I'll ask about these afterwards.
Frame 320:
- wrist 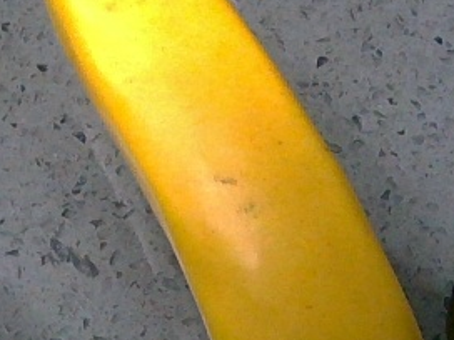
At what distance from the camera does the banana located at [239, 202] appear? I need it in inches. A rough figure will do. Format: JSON {"value_in": 4}
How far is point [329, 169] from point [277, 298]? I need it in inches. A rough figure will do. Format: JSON {"value_in": 1}
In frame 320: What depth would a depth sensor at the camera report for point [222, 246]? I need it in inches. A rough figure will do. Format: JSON {"value_in": 4}
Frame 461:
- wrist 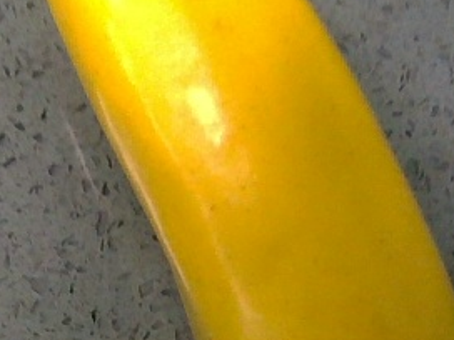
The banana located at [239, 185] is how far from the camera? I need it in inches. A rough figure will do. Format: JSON {"value_in": 4}
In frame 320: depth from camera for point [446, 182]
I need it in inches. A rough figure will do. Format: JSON {"value_in": 6}
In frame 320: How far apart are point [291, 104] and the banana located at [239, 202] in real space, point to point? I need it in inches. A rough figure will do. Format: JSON {"value_in": 1}
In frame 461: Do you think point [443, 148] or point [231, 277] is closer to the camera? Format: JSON {"value": "point [231, 277]"}
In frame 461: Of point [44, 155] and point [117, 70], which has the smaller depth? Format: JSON {"value": "point [117, 70]"}
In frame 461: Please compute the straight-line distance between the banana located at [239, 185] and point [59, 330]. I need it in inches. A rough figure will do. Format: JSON {"value_in": 2}
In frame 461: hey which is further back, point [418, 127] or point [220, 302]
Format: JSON {"value": "point [418, 127]"}
